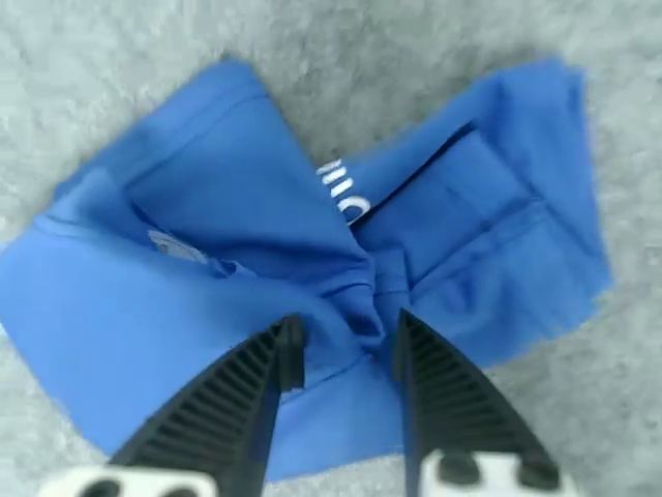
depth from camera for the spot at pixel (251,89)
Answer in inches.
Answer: approximately 6.8 inches
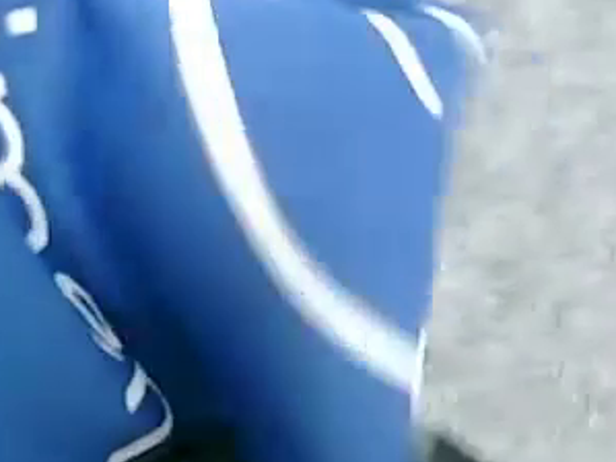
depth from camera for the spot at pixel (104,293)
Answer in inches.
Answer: approximately 4.7 inches
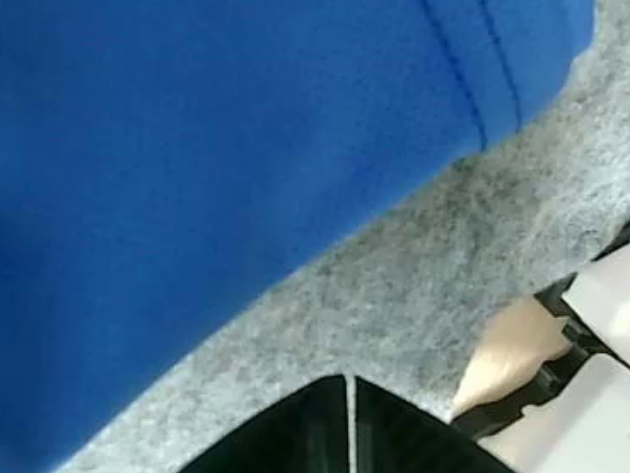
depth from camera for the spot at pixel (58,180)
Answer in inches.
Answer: approximately 3.8 inches
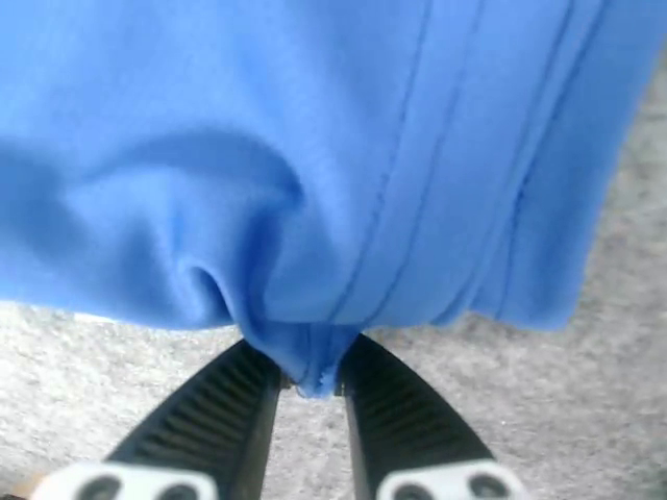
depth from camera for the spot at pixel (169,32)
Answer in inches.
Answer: approximately 3.1 inches
